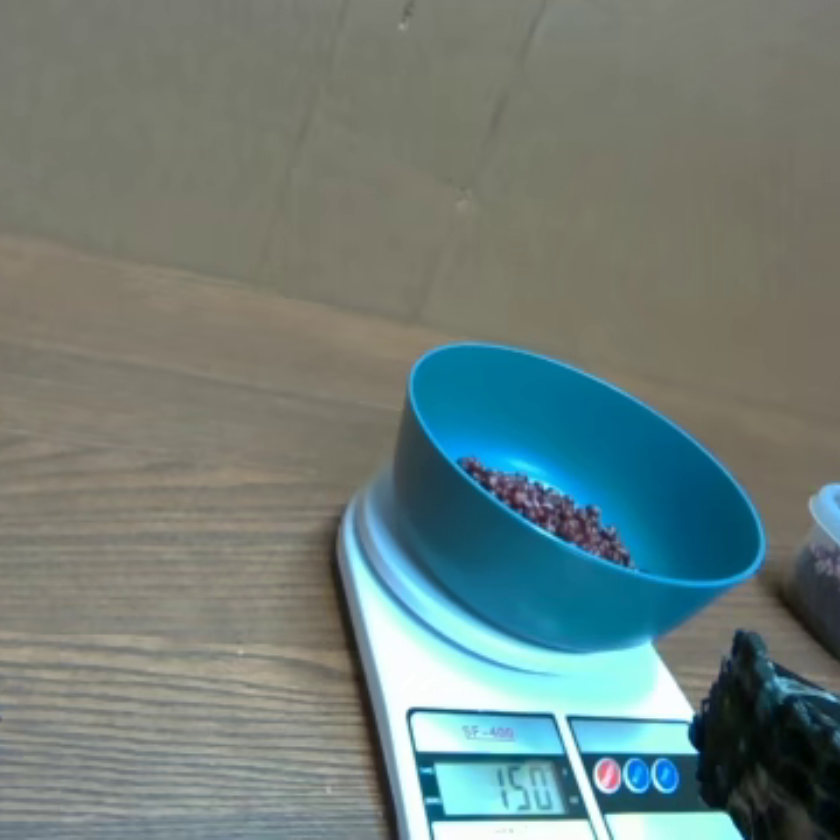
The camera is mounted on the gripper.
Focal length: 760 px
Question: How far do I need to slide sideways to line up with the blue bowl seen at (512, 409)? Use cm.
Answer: Right: 8.1 centimetres.

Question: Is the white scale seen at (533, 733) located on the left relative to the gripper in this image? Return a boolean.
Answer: False

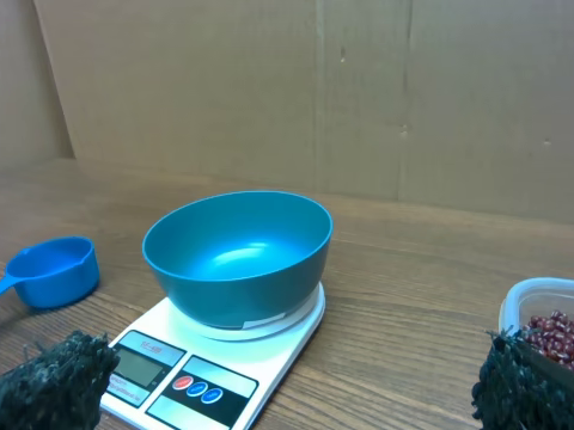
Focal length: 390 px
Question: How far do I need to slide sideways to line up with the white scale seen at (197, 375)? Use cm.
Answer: Left: 8.0 centimetres.

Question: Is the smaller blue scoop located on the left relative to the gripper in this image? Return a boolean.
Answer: True

